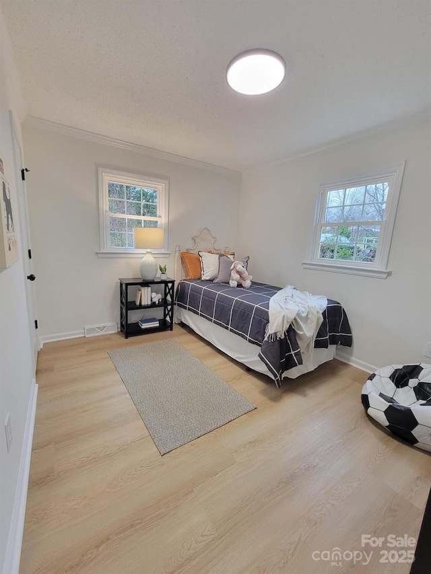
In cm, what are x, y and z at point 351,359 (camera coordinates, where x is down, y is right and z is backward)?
(83, 155, -266)

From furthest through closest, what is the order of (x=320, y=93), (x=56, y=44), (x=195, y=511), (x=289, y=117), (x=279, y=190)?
(x=279, y=190) > (x=289, y=117) > (x=320, y=93) > (x=56, y=44) > (x=195, y=511)

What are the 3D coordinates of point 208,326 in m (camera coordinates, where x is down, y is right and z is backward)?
(0.50, -0.09, -2.95)

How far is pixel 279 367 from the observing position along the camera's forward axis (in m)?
1.98

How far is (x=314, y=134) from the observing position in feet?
8.38

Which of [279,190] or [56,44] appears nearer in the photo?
[56,44]

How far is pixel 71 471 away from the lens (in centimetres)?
130

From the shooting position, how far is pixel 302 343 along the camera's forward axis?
2.12 m

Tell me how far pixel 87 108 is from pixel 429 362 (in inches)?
154

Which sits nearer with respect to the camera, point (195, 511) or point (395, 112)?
point (195, 511)

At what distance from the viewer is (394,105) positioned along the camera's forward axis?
6.46 ft

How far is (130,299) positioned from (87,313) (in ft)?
1.87

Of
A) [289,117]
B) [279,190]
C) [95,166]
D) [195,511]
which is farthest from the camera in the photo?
[279,190]

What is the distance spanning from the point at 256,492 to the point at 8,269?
1757 mm

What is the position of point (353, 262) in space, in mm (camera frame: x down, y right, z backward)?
(-284, 1569, -2672)

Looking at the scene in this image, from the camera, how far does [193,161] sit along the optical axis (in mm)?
3477

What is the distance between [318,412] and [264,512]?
920 millimetres

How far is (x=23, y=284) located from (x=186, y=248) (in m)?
2.25

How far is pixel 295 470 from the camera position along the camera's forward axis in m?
1.38

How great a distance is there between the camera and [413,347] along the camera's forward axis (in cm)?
222

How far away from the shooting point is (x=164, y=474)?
132cm

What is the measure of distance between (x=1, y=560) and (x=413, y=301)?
3.03 meters

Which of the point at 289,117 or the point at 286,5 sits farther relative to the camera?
the point at 289,117
